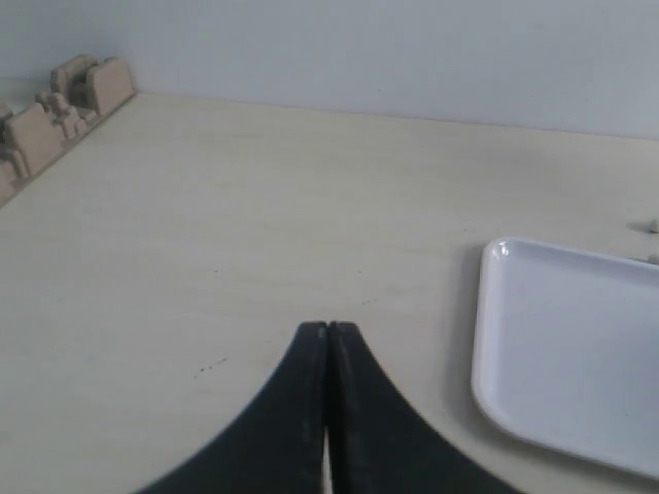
The spot at (510, 219) lies at roughly 49cm from the camera.
The spot at (140, 404) lies at roughly 31cm from the camera.
The spot at (517, 78) lies at roughly 64cm from the camera.
The spot at (609, 431) lies at roughly 30cm from the camera.
The spot at (127, 379) lies at roughly 32cm from the camera.
The spot at (100, 448) lies at roughly 28cm from the camera.
From where the picture was taken, the spot at (106, 273) is about 40cm away.
A string stretched from the spot at (609, 431) to the spot at (127, 379) would measure 29cm.
